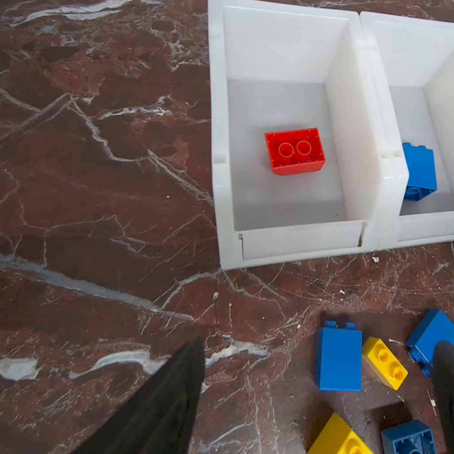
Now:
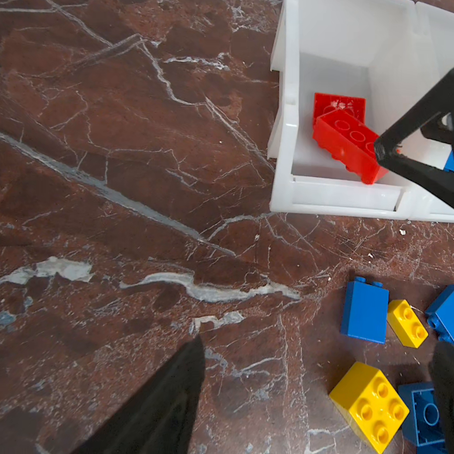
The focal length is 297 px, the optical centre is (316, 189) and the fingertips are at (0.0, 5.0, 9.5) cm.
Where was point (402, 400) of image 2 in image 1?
[382, 452]
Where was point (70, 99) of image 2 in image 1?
out of view
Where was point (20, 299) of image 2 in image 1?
out of view
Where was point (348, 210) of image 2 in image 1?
[307, 254]
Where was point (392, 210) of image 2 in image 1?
[356, 246]
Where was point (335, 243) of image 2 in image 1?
[303, 285]
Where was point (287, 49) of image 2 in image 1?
[214, 99]
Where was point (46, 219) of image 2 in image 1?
out of view
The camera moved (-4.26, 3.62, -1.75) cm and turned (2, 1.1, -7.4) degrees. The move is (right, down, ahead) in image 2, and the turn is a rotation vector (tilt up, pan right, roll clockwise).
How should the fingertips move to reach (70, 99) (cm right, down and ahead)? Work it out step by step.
In image 1: out of view, so can't triangulate
Estimated depth ≈ 22.8 cm
Right of the camera ≈ -18.9 cm
Down from the camera ≈ -6.5 cm
Offset = (right, down, depth) - fingertips = (-18.9, -6.5, 22.8) - (0.0, 5.0, 9.5) = (-18.9, -11.5, 13.3) cm
Would closing now pinch that exact spot? no
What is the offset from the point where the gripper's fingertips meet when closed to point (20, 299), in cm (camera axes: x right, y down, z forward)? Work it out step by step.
In image 1: out of view, so can't triangulate
Estimated depth ≈ 18.2 cm
Right of the camera ≈ -18.2 cm
Down from the camera ≈ 6.3 cm
Offset = (right, down, depth) - fingertips = (-18.2, 6.3, 18.2) - (0.0, 5.0, 9.5) = (-18.2, 1.3, 8.7) cm
Would closing now pinch that exact spot? no
